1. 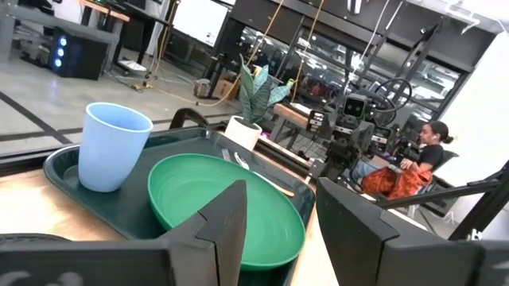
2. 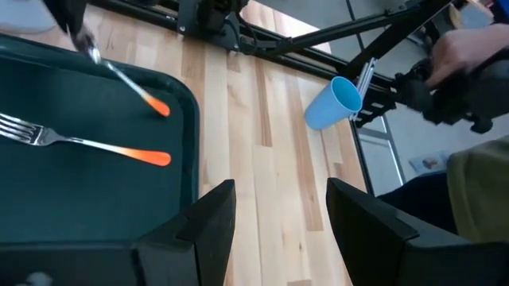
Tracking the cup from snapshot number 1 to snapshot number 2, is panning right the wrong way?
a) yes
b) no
b
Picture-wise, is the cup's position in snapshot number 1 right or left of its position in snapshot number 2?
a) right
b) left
b
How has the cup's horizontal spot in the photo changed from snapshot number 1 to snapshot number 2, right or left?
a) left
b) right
b
